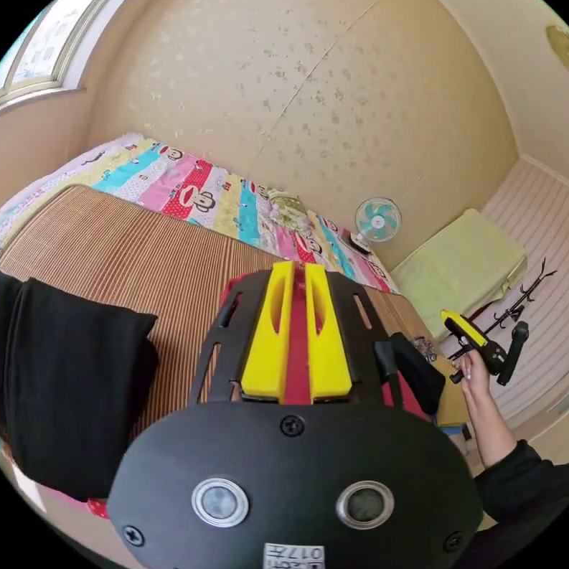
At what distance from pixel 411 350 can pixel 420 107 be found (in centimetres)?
220.2

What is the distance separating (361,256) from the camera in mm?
1773

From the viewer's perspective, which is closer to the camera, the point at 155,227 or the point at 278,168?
the point at 155,227

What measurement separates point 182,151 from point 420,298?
312.1cm

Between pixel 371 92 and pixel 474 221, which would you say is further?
pixel 474 221

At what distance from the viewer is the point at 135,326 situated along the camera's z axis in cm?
38.0

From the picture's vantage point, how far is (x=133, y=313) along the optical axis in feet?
1.314

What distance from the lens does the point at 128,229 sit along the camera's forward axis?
64.8 centimetres

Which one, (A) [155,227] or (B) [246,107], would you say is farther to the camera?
(B) [246,107]

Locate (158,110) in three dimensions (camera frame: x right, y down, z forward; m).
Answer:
(-1.104, -1.392, 1.094)

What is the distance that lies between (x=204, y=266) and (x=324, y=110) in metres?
1.608

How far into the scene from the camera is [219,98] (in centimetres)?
113.2

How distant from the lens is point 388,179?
1.734 meters

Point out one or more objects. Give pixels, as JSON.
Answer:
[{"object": "folded black garment", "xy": [62, 376]}, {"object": "ribbed bamboo mat", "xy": [98, 240]}]

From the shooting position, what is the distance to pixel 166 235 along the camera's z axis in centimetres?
74.7

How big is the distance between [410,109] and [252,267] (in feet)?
6.876

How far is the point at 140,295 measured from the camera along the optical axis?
531mm

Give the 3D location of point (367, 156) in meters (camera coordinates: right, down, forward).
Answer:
(0.771, -1.210, 1.566)
